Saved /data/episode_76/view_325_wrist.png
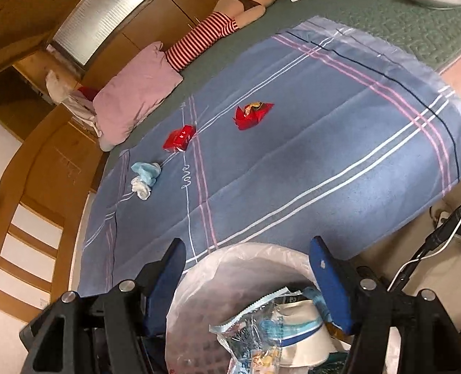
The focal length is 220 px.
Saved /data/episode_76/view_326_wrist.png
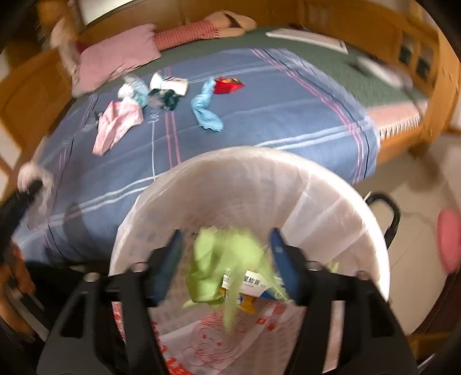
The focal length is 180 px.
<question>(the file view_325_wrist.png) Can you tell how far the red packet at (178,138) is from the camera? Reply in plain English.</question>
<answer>Its depth is about 19.9 inches.</answer>
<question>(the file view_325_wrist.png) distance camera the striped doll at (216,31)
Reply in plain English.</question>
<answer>Close to 36.4 inches.</answer>
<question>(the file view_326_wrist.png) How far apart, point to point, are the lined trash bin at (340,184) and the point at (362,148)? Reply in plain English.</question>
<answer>Around 8.8 inches, point to point.</answer>
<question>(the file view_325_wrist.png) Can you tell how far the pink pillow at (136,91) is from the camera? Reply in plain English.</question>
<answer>Close to 36.8 inches.</answer>
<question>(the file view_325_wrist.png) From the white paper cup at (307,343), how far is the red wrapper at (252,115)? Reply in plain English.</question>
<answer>Close to 13.7 inches.</answer>
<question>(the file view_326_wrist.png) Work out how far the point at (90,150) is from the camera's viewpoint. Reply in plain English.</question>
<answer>Around 12.6 inches.</answer>
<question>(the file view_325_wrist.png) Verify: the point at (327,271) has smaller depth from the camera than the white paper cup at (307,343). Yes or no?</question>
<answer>yes</answer>
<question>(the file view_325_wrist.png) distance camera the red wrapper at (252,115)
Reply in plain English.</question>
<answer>14.5 inches.</answer>
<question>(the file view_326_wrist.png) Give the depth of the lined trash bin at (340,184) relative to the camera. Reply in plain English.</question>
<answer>The lined trash bin at (340,184) sits about 4.9 inches away.</answer>
